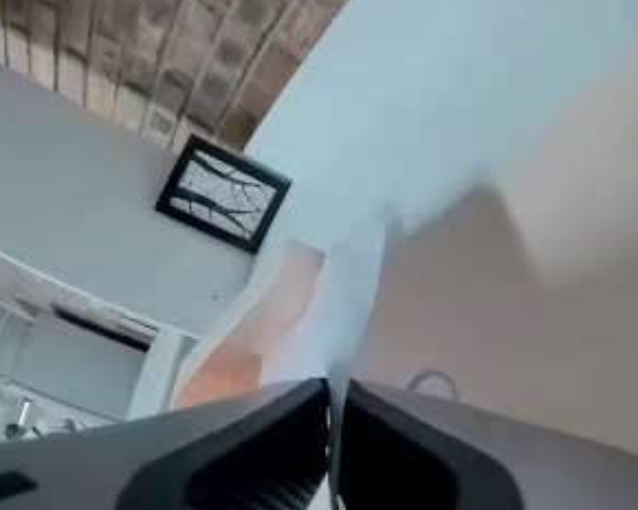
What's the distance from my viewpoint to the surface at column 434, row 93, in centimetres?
about 22.2 centimetres
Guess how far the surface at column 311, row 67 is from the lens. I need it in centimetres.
about 31.1 centimetres
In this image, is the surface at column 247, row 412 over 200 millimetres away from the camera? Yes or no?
no
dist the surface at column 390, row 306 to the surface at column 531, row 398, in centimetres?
about 9.1 centimetres
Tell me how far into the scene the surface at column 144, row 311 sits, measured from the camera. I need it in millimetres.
about 369 millimetres
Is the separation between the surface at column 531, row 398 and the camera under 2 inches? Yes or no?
no
